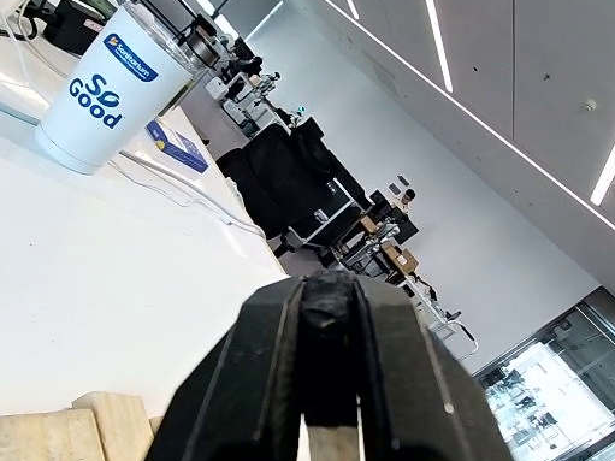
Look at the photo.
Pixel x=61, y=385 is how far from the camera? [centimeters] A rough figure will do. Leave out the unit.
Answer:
23
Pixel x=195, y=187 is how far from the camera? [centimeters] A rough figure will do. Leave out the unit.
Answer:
66
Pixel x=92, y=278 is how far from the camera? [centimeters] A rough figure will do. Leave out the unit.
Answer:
32
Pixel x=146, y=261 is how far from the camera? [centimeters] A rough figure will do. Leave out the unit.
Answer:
40
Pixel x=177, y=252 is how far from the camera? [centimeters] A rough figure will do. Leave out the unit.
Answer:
47
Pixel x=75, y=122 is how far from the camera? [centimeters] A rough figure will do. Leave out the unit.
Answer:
40
